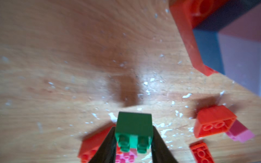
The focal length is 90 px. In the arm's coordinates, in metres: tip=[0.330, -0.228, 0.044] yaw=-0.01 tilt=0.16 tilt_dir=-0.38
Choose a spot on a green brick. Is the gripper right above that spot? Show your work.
Green brick: at (134, 121)
Going straight down, the gripper lands at: (132, 130)
Error right in the image ~ 0.002 m
Error up in the image ~ 0.015 m
Image right, in the arm's axes = (cos(yaw), sin(yaw)) = (cos(-0.01), sin(-0.01)) = (1.000, -0.010)
Image up, in the arm's axes = (-sin(yaw), cos(yaw)) = (0.010, 1.000)
Move = error right * image right + error up * image up = 0.002 * (1.000, -0.010) + 0.015 * (0.010, 1.000) = (0.002, 0.015) m
Target = tip + move = (0.330, -0.228) + (0.002, 0.015) = (0.332, -0.213) m
Distance to move = sqrt(0.002**2 + 0.015**2) = 0.015 m
Lined up (within 0.02 m)? 0.015 < 0.02, so yes
